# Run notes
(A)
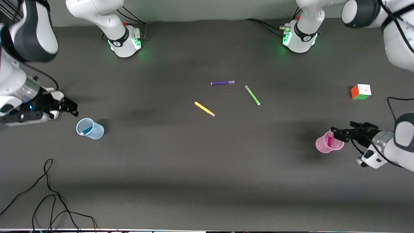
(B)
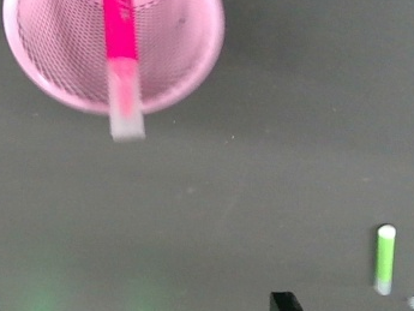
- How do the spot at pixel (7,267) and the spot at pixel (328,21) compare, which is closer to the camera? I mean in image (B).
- The spot at pixel (328,21)
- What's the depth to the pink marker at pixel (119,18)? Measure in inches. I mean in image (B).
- About 8.1 in
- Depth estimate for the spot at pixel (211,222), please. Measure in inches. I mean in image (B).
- About 18.1 in
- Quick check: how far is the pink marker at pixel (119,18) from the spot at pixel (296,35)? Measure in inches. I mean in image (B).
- About 5.9 in
